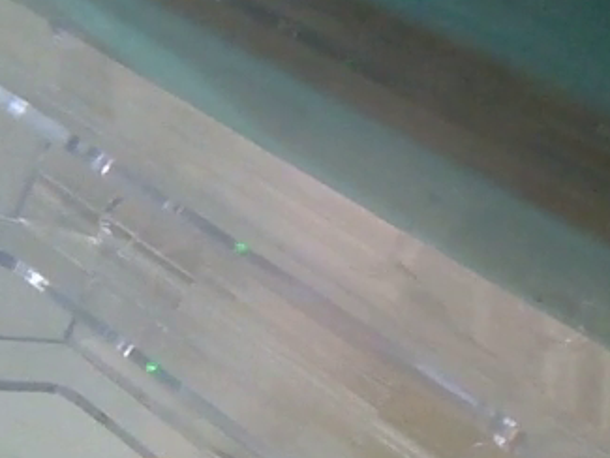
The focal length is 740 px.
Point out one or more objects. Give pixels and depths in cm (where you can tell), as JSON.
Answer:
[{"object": "clear acrylic box", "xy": [288, 323]}, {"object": "teal plastic credit card", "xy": [565, 8], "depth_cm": 10.3}]

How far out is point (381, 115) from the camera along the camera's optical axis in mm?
114

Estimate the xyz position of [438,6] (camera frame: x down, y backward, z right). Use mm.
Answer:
(-34, -112, 21)

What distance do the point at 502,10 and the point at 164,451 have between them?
0.091 m

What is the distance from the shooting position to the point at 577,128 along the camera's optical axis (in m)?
0.101

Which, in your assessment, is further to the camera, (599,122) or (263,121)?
(263,121)

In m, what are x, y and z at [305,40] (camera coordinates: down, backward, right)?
(-0.031, -0.121, 0.000)

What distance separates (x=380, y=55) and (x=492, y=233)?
0.109ft

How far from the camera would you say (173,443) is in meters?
0.129

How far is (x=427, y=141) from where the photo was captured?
111 millimetres

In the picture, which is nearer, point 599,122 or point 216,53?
point 599,122

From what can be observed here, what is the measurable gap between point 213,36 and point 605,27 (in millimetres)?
65

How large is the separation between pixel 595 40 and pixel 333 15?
0.042 m

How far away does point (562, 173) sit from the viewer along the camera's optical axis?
10.2cm

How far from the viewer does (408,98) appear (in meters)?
0.112

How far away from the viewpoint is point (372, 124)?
0.115 m

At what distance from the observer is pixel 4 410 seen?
0.502 ft
